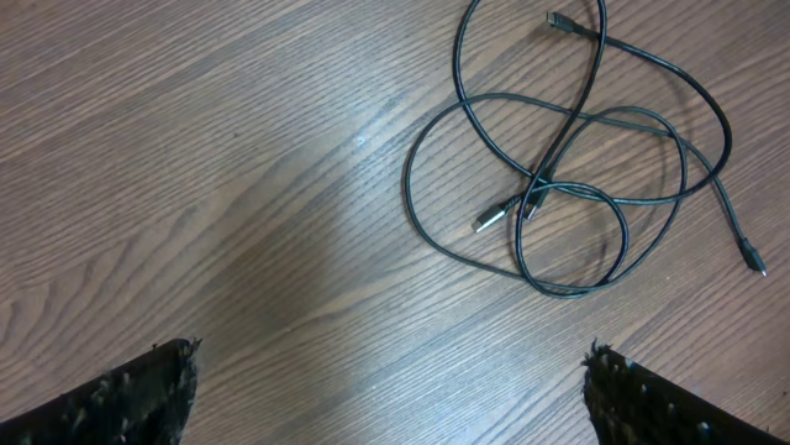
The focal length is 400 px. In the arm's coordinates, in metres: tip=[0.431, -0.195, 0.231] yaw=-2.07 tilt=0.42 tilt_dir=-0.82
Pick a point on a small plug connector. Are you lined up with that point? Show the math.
Small plug connector: at (749, 252)
Where the gripper would land: (354, 248)
Offset right in the image ≈ 0.365 m
Offset up in the image ≈ -0.005 m
Image right, in the arm's axes = (cos(yaw), sin(yaw)) = (cos(-2.07), sin(-2.07)) = (-0.479, -0.878)
Image up, in the arm's axes = (-sin(yaw), cos(yaw)) = (0.878, -0.479)
Move = offset right * image right + offset up * image up = 0.365 * (-0.479, -0.878) + (-0.005) * (0.878, -0.479) = (-0.179, -0.318) m
New position = tip + move = (0.431, -0.195) + (-0.179, -0.318) = (0.252, -0.513) m
Length of the move = sqrt((-0.179)^2 + (-0.318)^2) = 0.365 m
Lined up (within 0.02 m)? 0.365 >= 0.02, so no
